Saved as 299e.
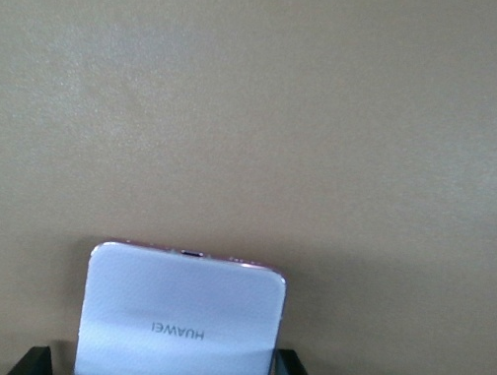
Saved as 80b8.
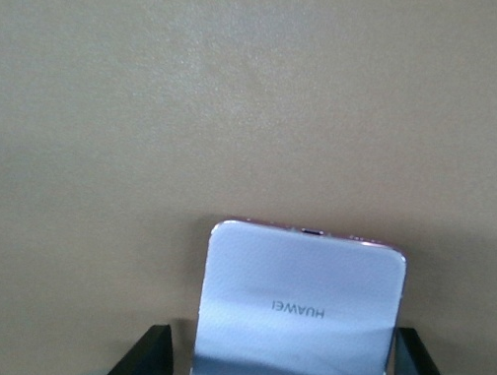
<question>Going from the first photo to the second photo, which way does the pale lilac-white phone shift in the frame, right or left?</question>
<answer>right</answer>
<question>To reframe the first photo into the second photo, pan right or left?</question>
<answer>left</answer>
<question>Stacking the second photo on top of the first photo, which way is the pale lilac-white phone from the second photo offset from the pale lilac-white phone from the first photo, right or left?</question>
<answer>right</answer>
